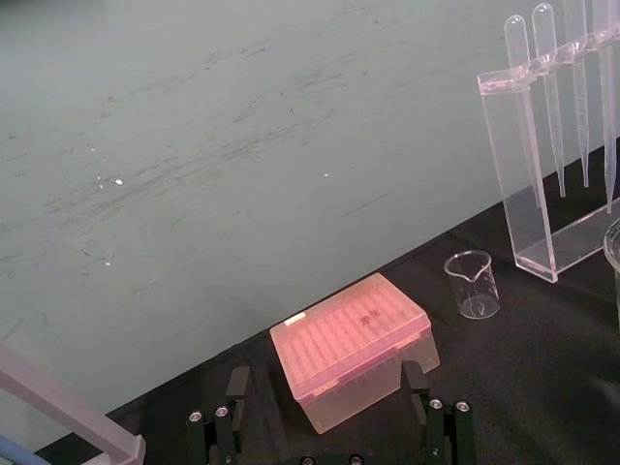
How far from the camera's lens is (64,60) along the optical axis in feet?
1.66

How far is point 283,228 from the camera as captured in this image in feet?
2.19

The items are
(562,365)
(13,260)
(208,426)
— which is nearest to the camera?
(208,426)

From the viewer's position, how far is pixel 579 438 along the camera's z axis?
21.2 centimetres

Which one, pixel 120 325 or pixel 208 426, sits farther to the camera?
pixel 120 325

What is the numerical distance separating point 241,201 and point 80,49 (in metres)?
0.30

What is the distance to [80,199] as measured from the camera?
1.839 feet

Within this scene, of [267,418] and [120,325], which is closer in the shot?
[267,418]

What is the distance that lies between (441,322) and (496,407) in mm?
103

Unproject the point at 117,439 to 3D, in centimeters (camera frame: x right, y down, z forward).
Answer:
(-18.0, 19.0, 34.9)

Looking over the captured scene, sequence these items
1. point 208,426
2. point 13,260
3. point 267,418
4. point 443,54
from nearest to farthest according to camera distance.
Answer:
point 208,426, point 267,418, point 13,260, point 443,54

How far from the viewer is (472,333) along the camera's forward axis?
1.041 ft

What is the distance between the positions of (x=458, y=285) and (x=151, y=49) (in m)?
0.51

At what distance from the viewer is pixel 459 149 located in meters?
0.73

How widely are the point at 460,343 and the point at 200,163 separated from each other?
0.45 metres

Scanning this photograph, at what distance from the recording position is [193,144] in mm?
584

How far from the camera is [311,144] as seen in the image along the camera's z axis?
2.101ft

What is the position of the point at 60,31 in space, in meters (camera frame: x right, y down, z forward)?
(-0.330, -0.263, 0.498)

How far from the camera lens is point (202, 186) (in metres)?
0.61

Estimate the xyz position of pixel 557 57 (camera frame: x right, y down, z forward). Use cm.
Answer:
(18.2, -13.0, 28.3)

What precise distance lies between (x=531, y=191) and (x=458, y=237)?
15.2 cm

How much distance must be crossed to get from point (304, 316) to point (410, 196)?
438mm

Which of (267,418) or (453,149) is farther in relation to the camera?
(453,149)
